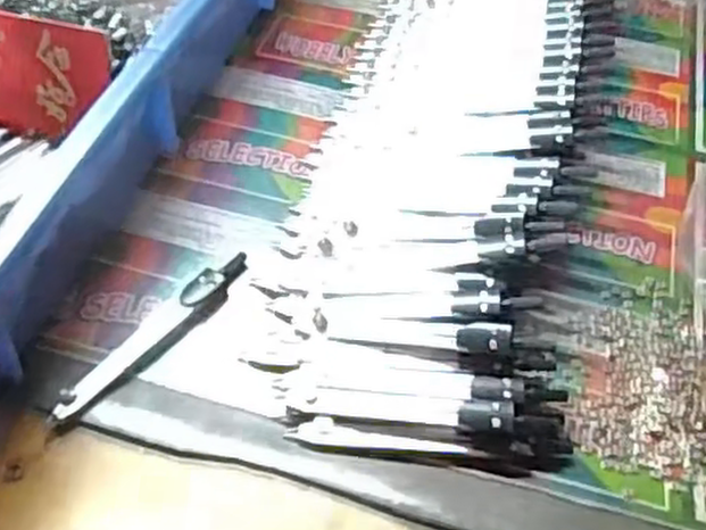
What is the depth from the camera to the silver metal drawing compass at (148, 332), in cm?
38.1
